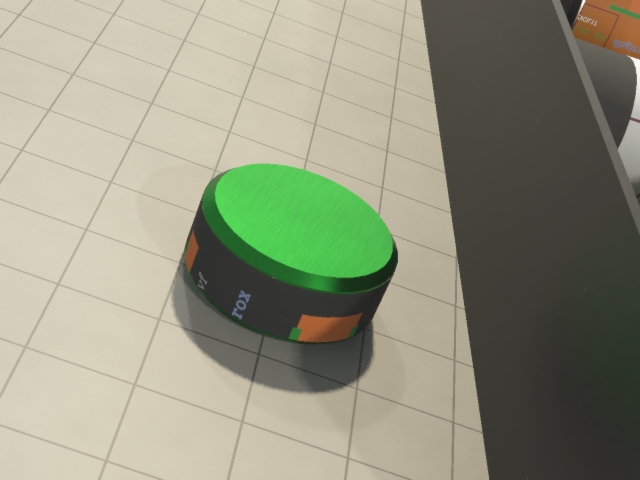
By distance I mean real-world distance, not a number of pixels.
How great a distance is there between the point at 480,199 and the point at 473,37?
0.139 m

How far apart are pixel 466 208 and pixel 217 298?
165mm

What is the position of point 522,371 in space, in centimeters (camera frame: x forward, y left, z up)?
(46.8, -7.7, -5.0)

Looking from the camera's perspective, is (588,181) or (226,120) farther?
(226,120)

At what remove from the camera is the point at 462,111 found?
66.4cm

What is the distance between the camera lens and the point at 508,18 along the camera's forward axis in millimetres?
631

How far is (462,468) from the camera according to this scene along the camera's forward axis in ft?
1.537

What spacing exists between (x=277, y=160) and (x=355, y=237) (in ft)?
0.377

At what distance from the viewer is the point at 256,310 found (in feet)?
1.583

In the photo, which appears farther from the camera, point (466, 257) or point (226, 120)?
point (226, 120)

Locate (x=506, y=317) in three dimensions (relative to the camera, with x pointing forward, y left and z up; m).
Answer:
(0.503, -0.076, -0.031)

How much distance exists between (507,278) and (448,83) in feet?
0.735

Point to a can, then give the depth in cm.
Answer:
(290, 254), 48.1 cm

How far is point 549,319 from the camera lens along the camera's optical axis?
0.457m

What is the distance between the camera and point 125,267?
49.8cm

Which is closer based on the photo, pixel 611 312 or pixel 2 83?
pixel 611 312

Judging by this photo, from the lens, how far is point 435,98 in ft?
2.404

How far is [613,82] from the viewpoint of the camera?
2.128 feet
